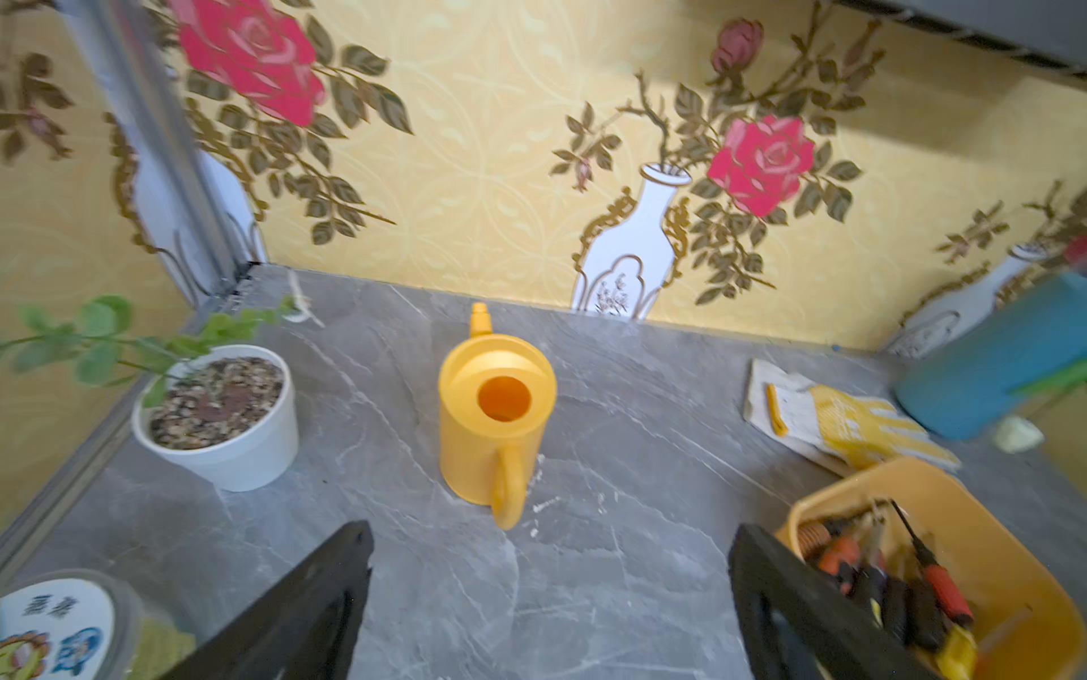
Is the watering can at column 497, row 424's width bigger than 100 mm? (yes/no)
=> No
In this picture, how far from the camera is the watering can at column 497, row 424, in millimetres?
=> 271
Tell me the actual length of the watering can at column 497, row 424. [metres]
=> 0.139
